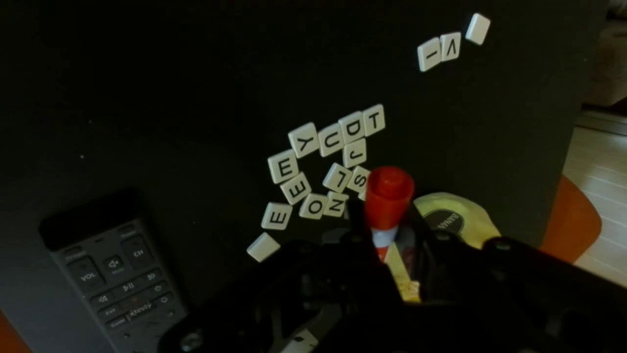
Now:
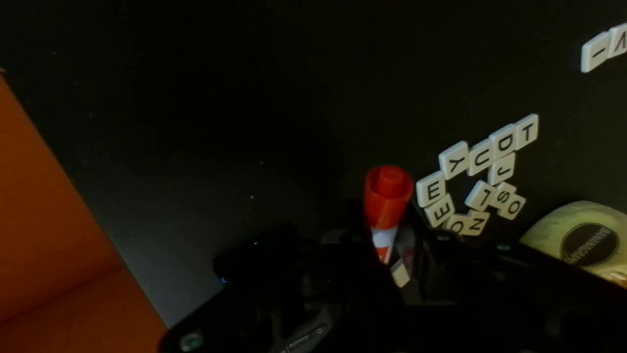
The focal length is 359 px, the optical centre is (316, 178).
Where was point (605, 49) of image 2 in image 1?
[437, 52]
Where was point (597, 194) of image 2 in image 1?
[455, 186]
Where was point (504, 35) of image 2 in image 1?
[338, 27]
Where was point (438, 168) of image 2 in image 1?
[289, 146]
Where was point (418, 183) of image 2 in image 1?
[269, 159]
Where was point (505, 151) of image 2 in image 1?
[355, 136]
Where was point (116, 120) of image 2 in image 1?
out of view
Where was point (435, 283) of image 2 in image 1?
on the gripper
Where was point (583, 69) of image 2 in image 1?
[420, 68]
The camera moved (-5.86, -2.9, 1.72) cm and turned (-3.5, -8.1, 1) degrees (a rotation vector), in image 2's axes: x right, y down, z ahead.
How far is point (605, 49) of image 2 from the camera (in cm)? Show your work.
In image 1: (437, 52)
Lens distortion: small
Corrected for the turn = (437, 52) rotated by (3.5, 8.1, -1) degrees = (498, 15)
Shift in x = 498 - 605 = -107 px
Pixels from centre = 498 - 316 = 182 px
Depth = (focal length * move right - pixels from centre * move ahead) / shift = (359 * (-5.86) - 182 * 1.72) / (-107) = (-2103.74 - 313.04) / (-107) = -2416.78 / (-107) = 22.6 cm
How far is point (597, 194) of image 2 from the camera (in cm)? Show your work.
In image 1: (455, 186)
Lens distortion: small
Corrected for the turn = (455, 186) rotated by (3.5, 8.1, -1) degrees = (517, 161)
Shift in x = 517 - 597 = -80 px
Pixels from centre = 517 - 316 = 201 px
Depth = (focal length * move right - pixels from centre * move ahead) / shift = (359 * (-5.86) - 201 * 1.72) / (-80) = (-2103.74 - 345.72) / (-80) = -2449.46 / (-80) = 30.6 cm
